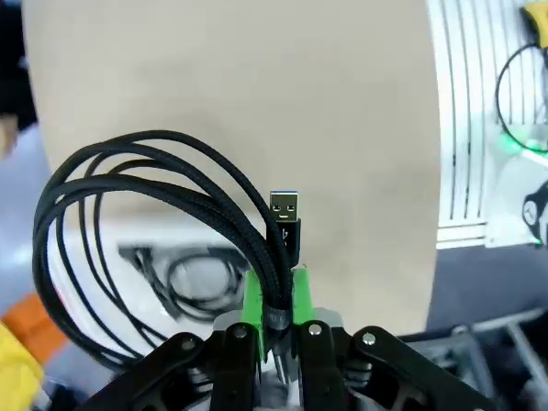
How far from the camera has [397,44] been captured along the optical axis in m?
0.345

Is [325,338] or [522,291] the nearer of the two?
[325,338]

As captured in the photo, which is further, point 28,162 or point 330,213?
point 28,162

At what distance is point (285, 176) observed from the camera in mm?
427

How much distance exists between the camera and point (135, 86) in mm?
406

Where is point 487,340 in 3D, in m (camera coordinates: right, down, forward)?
(1.211, 0.768, 1.502)

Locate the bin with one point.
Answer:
[125, 232]

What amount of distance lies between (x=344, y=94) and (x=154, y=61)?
0.248 m

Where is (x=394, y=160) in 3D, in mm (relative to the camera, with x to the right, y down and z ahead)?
(151, -57, 399)

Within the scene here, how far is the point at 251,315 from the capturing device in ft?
0.417

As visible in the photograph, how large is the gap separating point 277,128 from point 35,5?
1.510ft

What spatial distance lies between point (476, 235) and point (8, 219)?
2466 mm

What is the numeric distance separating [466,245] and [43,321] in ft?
5.343

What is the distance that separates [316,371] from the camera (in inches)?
3.60

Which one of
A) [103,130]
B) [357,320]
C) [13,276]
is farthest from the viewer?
[13,276]

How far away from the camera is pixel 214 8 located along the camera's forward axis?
35.6 cm

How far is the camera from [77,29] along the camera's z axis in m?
0.380

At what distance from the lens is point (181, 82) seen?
39.7 centimetres
